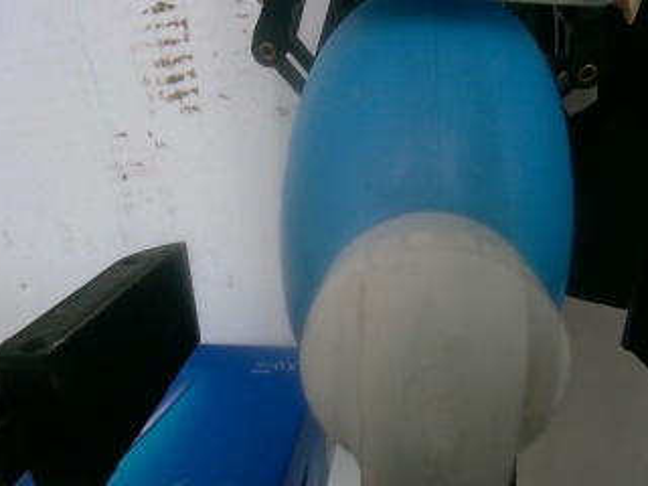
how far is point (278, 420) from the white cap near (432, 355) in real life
Approx. 11 in

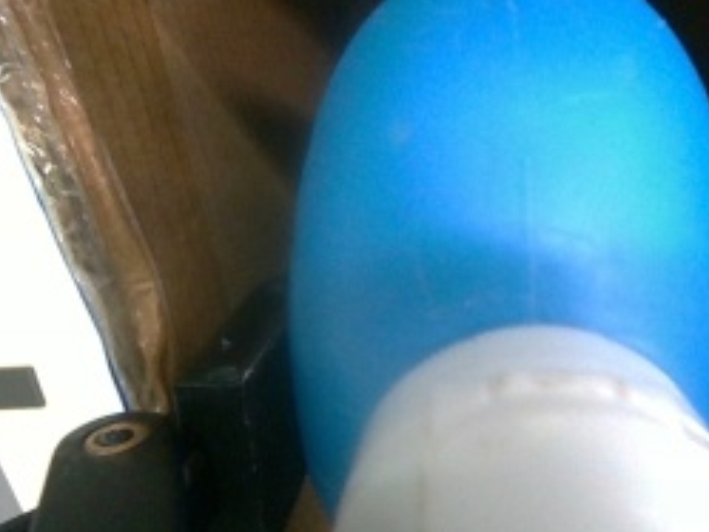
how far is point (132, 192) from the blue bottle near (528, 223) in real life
Approx. 2 in

